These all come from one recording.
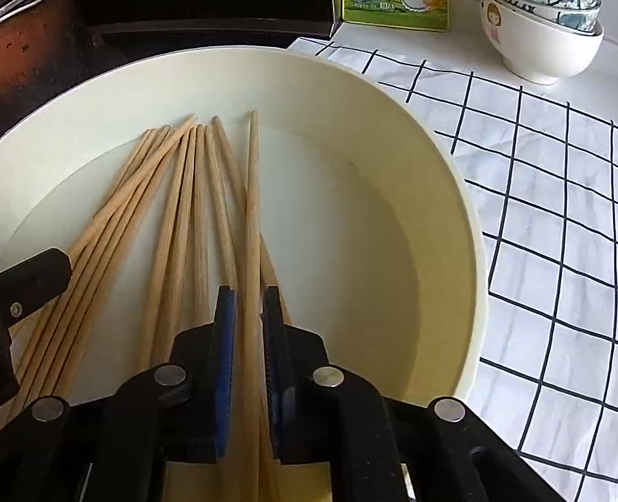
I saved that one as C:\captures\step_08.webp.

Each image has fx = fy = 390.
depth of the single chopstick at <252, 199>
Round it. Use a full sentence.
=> The photo places the single chopstick at <252, 199> at a depth of 21 cm.
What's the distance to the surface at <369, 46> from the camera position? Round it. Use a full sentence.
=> The surface at <369, 46> has a depth from the camera of 36 cm.
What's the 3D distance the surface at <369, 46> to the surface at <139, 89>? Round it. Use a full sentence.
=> The surface at <369, 46> and the surface at <139, 89> are 25 cm apart.
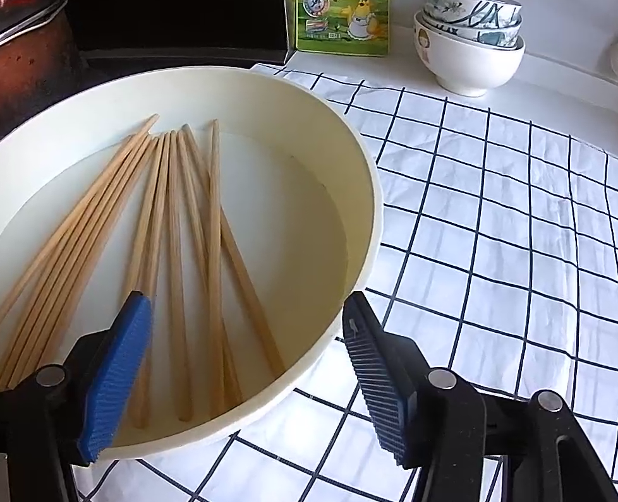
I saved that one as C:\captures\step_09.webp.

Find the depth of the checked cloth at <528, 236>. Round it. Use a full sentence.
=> The z-distance from the camera to the checked cloth at <528, 236> is 27 cm.
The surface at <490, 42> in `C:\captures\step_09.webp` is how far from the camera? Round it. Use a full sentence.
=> Measured from the camera, the surface at <490, 42> in `C:\captures\step_09.webp` is 32 cm away.
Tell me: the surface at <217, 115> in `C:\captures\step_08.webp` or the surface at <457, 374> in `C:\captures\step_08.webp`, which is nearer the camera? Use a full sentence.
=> Between the surface at <217, 115> in `C:\captures\step_08.webp` and the surface at <457, 374> in `C:\captures\step_08.webp`, the one closer to the camera is the surface at <457, 374> in `C:\captures\step_08.webp`.
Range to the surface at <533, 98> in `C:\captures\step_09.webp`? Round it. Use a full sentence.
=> The depth of the surface at <533, 98> in `C:\captures\step_09.webp` is 41 cm.
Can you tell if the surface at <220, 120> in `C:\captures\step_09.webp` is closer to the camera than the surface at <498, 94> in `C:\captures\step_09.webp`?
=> Yes.
